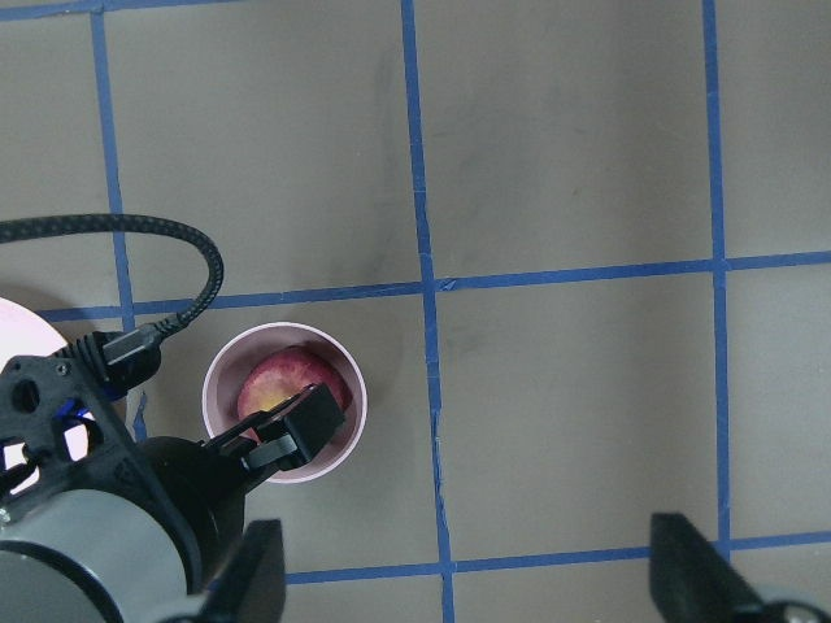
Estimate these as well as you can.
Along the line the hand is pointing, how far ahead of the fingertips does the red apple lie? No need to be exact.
About 0.29 meters.
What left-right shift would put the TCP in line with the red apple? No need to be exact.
Left 0.11 meters.
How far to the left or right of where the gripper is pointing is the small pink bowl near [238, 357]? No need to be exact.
Left 0.15 meters.
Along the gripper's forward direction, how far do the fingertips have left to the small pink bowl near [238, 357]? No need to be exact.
About 0.30 meters.
